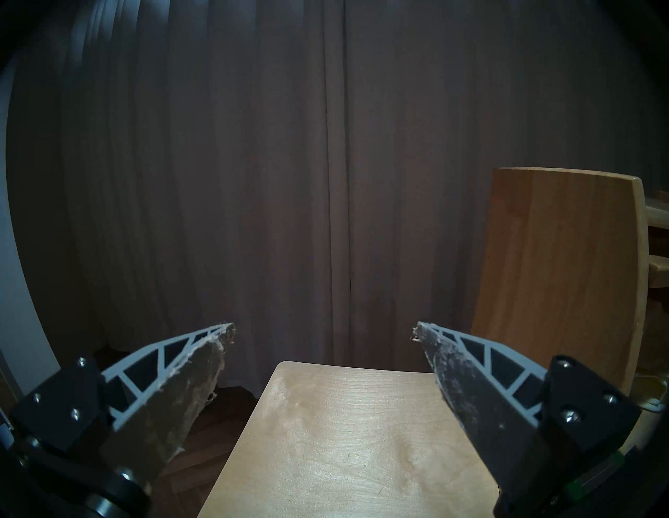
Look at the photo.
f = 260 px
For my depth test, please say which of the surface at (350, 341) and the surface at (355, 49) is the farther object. the surface at (350, 341)
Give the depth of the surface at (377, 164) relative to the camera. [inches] about 36.7 inches
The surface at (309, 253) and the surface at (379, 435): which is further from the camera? the surface at (309, 253)
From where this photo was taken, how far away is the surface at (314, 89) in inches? about 34.8 inches
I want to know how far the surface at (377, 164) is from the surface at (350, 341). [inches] about 30.6 inches
